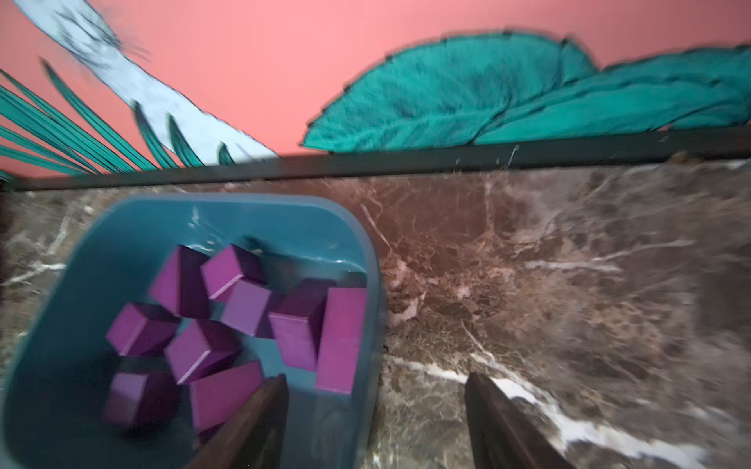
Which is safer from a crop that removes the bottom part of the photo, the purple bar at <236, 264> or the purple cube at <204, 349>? the purple bar
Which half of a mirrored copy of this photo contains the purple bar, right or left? right
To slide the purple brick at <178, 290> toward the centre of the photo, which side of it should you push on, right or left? left
